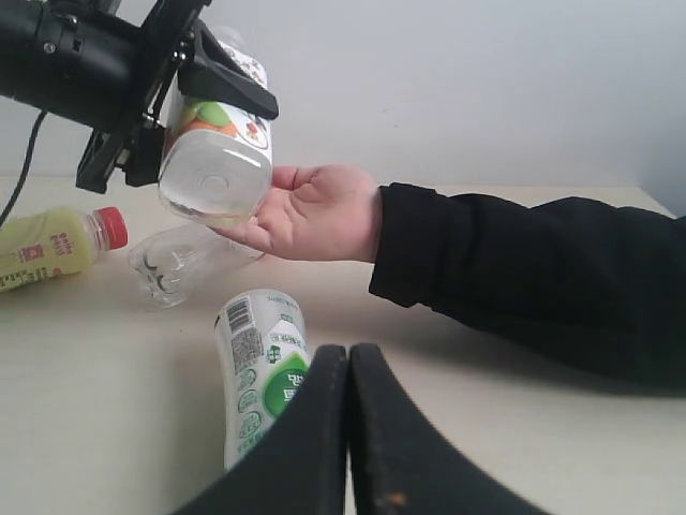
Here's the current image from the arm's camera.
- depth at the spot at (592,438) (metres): 0.35
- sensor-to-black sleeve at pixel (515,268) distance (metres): 0.34
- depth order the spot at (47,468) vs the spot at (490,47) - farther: spot at (490,47)
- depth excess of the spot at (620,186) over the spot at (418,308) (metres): 0.26
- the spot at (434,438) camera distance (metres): 0.08
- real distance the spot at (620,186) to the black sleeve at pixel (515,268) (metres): 0.49
